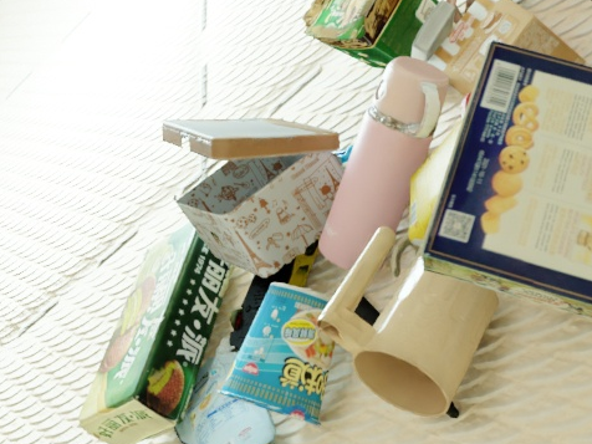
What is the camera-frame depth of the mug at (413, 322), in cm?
90.5
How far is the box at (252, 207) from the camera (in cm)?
114.2
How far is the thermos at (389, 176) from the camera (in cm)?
103.0
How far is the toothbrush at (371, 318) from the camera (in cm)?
99.1
